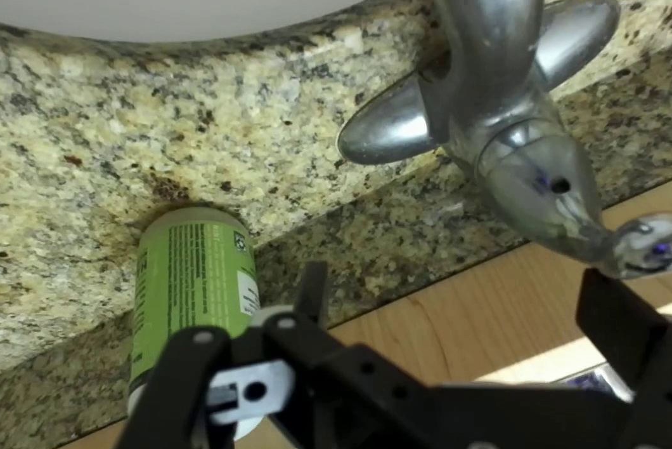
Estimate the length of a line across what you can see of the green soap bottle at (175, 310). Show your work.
Real size ~ 6.0 cm
Edge pixels: (134, 308), (253, 314)
Size in pixels = sqrt((253 - 134)**2 + (314 - 308)**2) = 119 px
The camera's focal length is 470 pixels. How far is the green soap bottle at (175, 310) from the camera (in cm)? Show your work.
Depth = focal length * real size / size in pixels = 470 * 6.0 / 119 = 23.7 cm
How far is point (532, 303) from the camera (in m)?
0.23
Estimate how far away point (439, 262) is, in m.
0.26
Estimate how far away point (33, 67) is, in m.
0.19
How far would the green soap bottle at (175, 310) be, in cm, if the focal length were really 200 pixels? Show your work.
Depth = focal length * real size / size in pixels = 200 * 6.0 / 119 = 10.1 cm
